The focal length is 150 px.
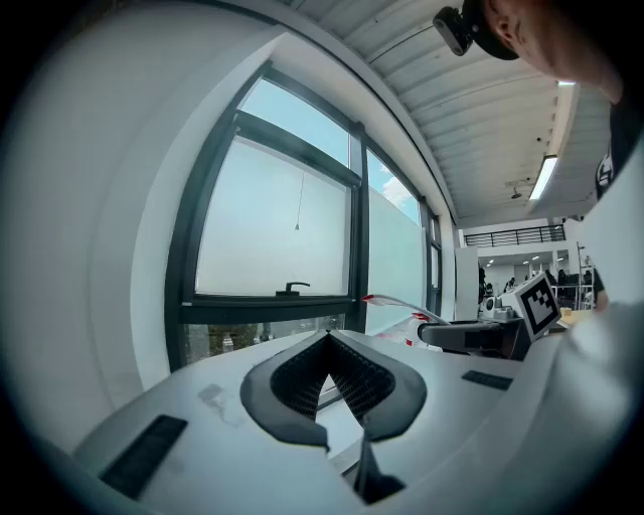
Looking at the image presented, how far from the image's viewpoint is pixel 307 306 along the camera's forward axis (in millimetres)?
707

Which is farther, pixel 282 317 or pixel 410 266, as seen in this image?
pixel 410 266

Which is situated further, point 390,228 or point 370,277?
point 390,228

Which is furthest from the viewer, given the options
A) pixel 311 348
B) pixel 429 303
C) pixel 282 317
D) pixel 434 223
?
pixel 434 223

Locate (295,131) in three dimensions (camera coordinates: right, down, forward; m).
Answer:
(-0.178, -0.785, 0.779)

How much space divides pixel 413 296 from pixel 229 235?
198.2cm

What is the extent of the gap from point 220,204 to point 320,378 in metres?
0.69

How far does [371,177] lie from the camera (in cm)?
128.6

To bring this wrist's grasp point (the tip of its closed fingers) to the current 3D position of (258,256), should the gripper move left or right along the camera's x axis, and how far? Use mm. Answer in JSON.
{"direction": "left", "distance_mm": 300}

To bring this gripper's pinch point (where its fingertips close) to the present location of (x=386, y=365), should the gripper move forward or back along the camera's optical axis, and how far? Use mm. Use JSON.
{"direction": "back", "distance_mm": 50}

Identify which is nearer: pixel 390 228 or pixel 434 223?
pixel 390 228

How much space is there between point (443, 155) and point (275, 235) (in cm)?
237.5

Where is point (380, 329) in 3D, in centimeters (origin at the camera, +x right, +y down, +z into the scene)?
(50.5, 64.6, 123.3)

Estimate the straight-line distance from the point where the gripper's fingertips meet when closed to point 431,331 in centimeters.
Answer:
14.2

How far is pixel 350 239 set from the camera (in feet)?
3.13

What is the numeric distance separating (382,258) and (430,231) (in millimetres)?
1531

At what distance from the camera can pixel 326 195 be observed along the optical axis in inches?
35.79

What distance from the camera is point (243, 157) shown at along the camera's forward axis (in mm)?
598

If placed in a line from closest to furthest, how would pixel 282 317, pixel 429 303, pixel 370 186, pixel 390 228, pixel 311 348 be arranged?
1. pixel 311 348
2. pixel 282 317
3. pixel 370 186
4. pixel 390 228
5. pixel 429 303

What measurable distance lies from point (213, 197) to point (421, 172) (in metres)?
2.21

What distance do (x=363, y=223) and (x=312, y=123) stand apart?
32.16 inches

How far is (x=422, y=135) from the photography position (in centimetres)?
120.9

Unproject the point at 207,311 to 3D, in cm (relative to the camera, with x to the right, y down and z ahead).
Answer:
(-40.5, 19.0, 43.8)

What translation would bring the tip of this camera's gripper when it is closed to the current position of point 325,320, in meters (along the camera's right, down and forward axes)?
(0.001, 0.320, 0.745)

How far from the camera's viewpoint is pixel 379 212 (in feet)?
4.17

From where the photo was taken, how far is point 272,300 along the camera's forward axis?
0.60 m

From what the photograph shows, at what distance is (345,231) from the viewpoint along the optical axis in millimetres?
980
